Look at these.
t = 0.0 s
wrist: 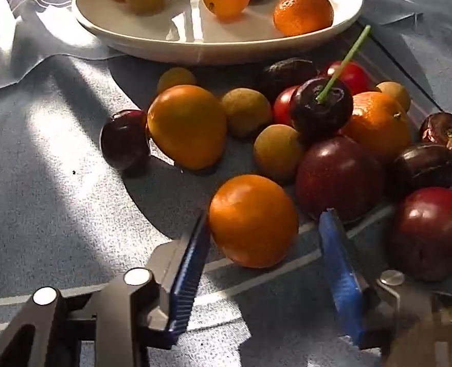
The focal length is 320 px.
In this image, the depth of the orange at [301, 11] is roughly 18.5 centimetres.
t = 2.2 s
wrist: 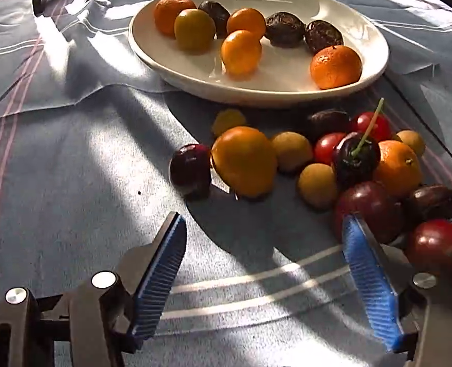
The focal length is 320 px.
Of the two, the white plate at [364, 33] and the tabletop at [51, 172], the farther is the white plate.
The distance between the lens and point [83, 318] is 6.7 centimetres.
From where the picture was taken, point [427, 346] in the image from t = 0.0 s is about 5.1 centimetres away.
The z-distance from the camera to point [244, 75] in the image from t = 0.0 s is 19.7 centimetres.
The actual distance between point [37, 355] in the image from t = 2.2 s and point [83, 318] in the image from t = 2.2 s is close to 1.9 centimetres.
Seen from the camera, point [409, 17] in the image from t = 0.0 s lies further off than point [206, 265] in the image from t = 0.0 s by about 10.9 centimetres.
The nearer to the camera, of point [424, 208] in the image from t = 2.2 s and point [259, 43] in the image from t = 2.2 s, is point [424, 208] in the image from t = 2.2 s.
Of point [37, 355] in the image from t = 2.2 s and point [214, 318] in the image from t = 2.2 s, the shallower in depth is point [37, 355] in the image from t = 2.2 s.
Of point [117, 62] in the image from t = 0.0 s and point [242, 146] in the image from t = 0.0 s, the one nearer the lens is point [242, 146] in the image from t = 0.0 s.
